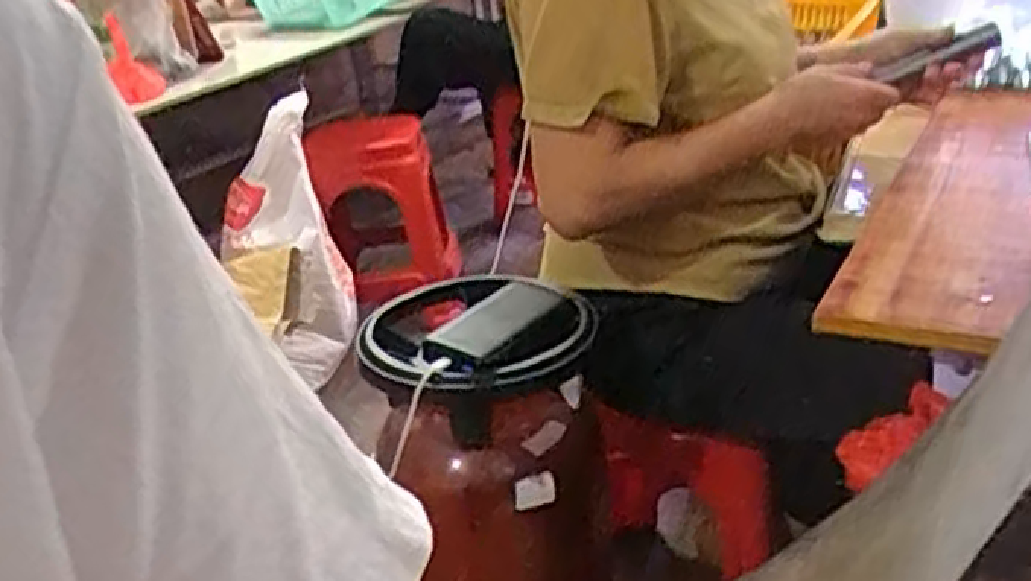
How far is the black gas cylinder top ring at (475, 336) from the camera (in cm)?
100.7
